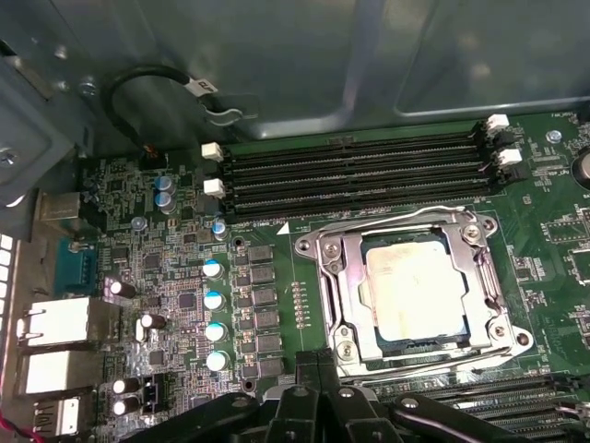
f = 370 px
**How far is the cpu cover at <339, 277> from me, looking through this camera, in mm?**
171mm

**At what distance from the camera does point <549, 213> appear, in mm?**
187mm

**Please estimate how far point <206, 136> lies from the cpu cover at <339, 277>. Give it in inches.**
4.0in

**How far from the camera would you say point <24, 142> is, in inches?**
4.9in

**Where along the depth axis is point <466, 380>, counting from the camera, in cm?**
16.0cm

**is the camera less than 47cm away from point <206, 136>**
yep

